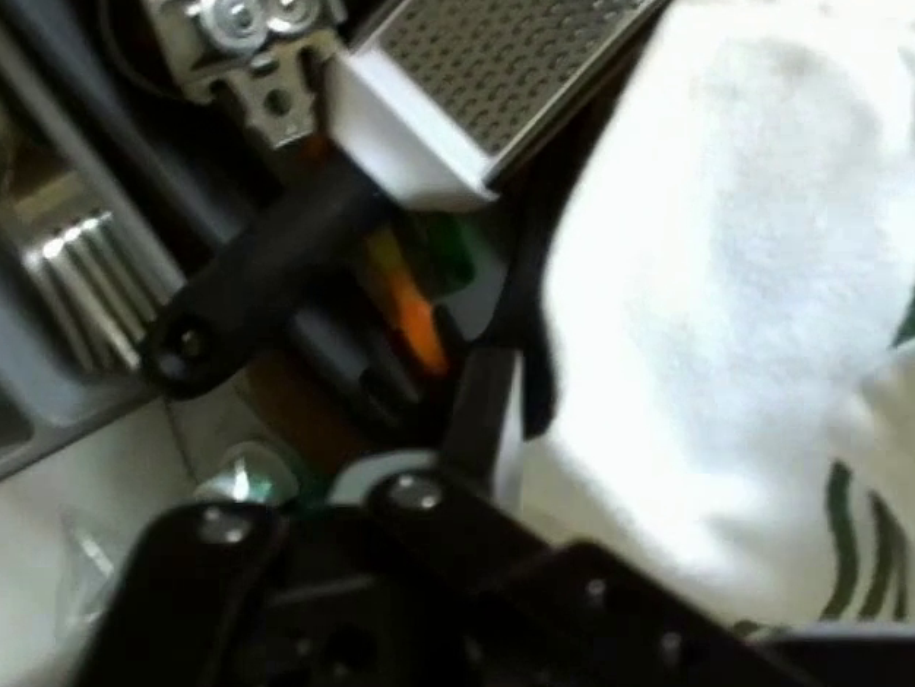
- Which way, left or right, is the correct direction to pan the camera to centre the black handle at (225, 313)?
- left
- Starting from the centre of the picture, which direction leads toward the black handle, right or left?
- left
